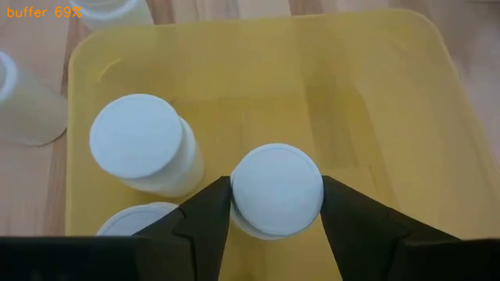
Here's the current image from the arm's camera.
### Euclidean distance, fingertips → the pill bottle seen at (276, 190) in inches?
0.5 inches

